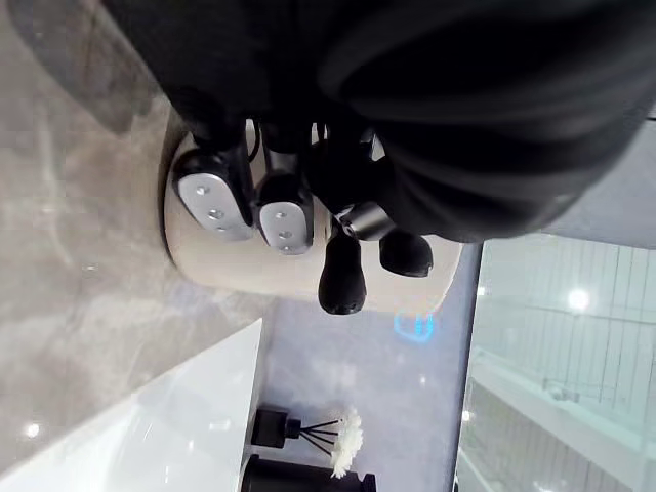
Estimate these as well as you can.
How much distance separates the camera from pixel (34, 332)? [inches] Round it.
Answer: around 3 inches
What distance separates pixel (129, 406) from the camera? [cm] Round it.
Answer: around 13 centimeters
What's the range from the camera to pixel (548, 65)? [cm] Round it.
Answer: around 4 centimeters
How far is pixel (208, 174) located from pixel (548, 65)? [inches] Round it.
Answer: around 3 inches
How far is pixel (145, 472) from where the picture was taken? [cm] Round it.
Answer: around 17 centimeters
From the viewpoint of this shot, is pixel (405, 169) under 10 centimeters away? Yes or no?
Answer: yes
